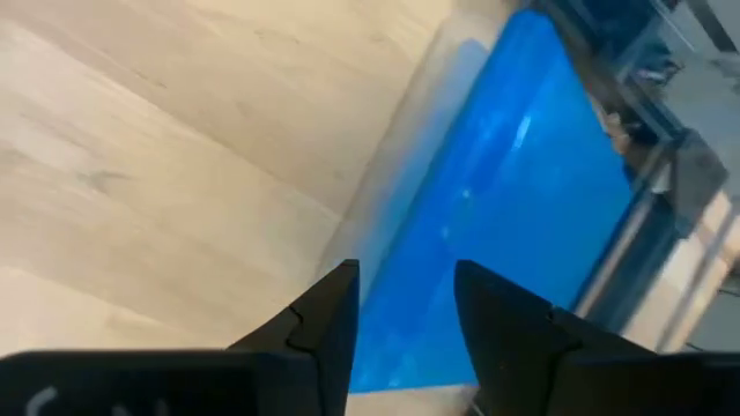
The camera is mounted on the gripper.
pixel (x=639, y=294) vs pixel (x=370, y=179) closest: pixel (x=370, y=179)
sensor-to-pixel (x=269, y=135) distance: 7.6 in
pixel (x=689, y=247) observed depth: 11.9 in
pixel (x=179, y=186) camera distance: 7.2 in
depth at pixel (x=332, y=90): 7.8 in
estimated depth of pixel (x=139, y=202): 7.0 in
